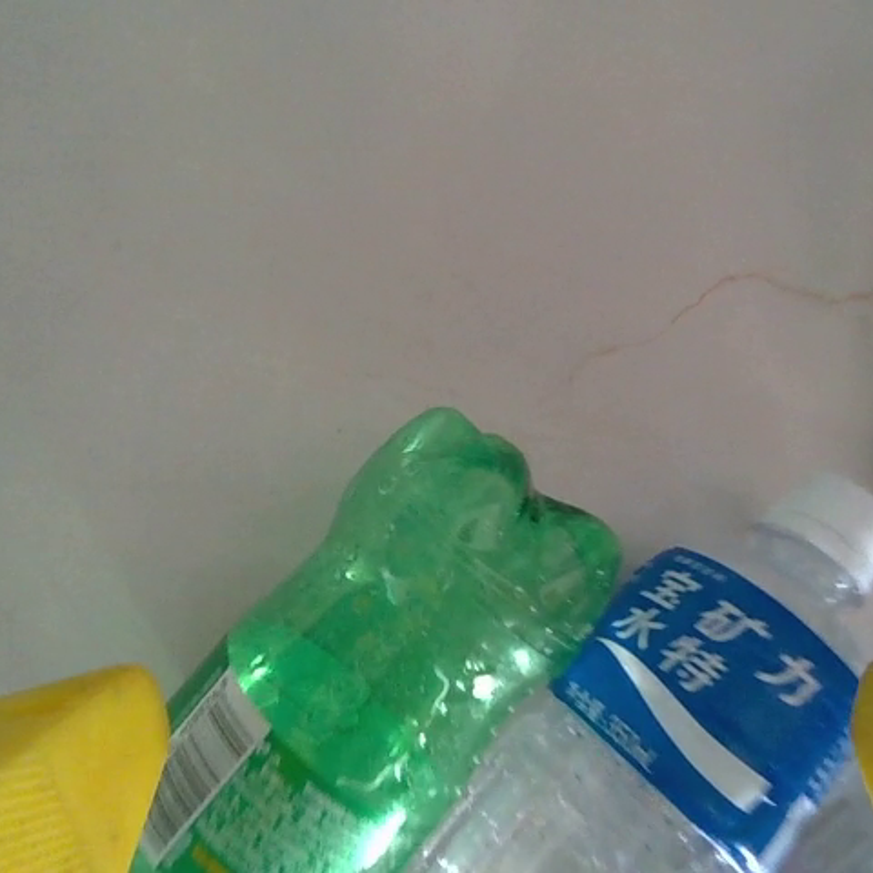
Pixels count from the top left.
> Which direction of camera yaw, left or right, would take the blue label at (713, 682) farther from the middle of the image?
Left.
> Is the blue label at (713, 682) farther from the left or right edge of the photo?
Left.
